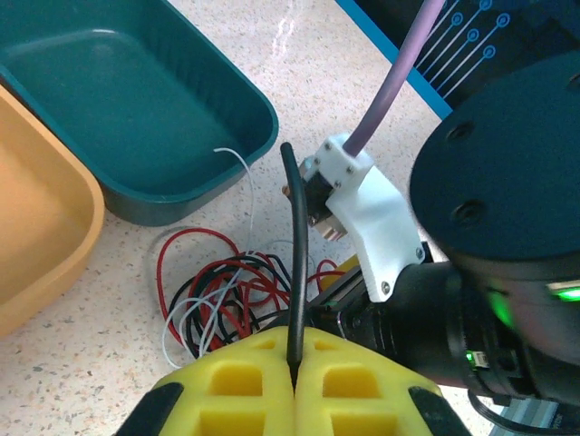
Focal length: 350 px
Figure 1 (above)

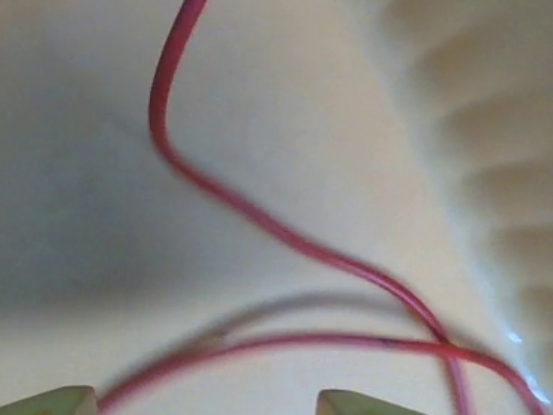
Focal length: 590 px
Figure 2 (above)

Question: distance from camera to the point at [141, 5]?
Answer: About 13.3 centimeters.

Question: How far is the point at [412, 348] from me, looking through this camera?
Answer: Somewhere near 14.7 centimeters.

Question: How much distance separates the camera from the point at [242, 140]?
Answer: Close to 13.8 centimeters.

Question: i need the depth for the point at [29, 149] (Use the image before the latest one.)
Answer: Around 24.2 centimeters.

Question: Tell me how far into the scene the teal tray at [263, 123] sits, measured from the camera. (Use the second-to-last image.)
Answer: Close to 32.0 centimeters.

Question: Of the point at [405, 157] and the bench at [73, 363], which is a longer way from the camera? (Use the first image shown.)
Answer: It would be the point at [405, 157].

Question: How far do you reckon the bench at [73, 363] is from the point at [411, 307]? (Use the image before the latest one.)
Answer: Around 21.3 centimeters.

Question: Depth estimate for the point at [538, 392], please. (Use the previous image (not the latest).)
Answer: Estimated at 12.5 centimeters.

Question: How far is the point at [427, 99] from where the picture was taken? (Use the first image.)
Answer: Looks like 58.7 centimeters.

